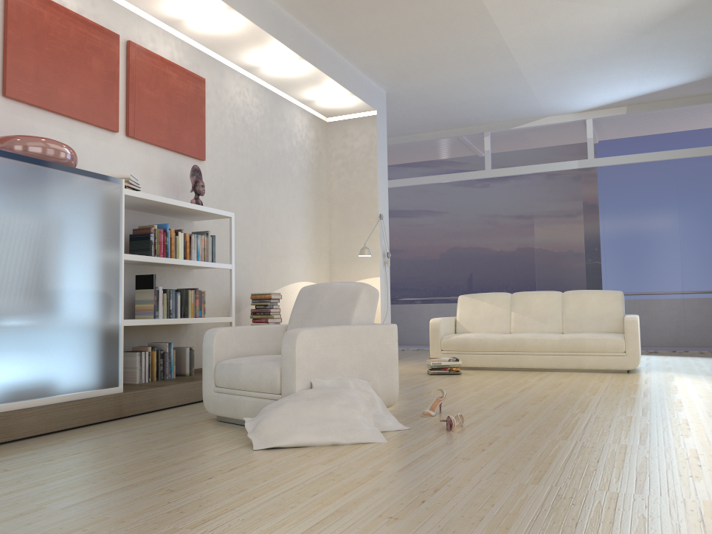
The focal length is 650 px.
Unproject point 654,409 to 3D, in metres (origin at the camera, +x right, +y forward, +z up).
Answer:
(1.91, 4.21, -0.91)

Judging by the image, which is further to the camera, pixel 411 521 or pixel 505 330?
pixel 505 330

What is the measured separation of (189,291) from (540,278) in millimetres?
6264

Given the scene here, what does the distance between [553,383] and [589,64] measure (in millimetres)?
4232

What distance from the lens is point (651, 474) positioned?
2.59m

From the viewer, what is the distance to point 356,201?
8458 millimetres

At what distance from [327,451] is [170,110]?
3.78 metres

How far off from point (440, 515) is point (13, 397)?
252cm

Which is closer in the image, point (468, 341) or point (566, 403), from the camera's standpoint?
point (566, 403)

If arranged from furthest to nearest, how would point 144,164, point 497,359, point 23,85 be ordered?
1. point 497,359
2. point 144,164
3. point 23,85

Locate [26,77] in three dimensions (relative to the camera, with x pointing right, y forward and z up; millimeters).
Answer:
(-2227, 4403, 1281)

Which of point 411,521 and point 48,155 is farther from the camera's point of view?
point 48,155

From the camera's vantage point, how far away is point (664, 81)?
8557mm

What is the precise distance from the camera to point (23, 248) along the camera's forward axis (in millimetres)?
3590

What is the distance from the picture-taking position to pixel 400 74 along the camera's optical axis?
8098 mm

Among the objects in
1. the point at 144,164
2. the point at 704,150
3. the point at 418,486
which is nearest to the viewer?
the point at 418,486

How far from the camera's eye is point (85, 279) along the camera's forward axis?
397cm

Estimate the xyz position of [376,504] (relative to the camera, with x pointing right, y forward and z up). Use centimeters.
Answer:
(7, 225, -81)

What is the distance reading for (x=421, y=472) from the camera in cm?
268

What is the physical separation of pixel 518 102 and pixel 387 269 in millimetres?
3142

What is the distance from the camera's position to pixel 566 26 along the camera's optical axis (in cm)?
683

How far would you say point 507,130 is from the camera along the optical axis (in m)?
10.3

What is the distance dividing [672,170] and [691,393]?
5.32m
